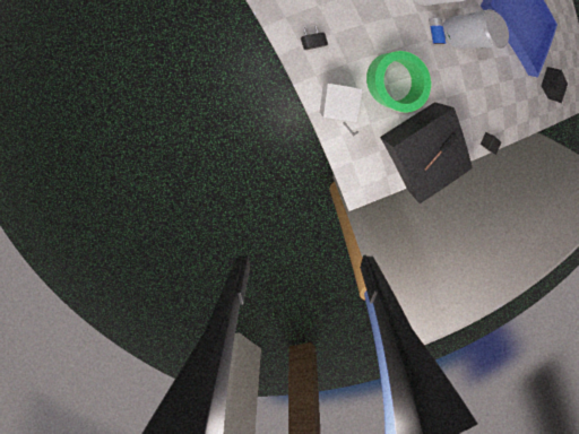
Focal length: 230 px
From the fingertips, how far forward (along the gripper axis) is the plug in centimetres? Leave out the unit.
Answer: 28.0
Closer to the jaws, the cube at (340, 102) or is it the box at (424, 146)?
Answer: cube
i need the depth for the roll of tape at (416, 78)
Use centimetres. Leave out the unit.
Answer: 30.6
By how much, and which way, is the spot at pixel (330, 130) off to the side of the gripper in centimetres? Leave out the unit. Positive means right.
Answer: 6.0
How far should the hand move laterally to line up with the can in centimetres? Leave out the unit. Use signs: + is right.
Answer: 28.2
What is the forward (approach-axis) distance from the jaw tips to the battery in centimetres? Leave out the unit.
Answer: 28.2
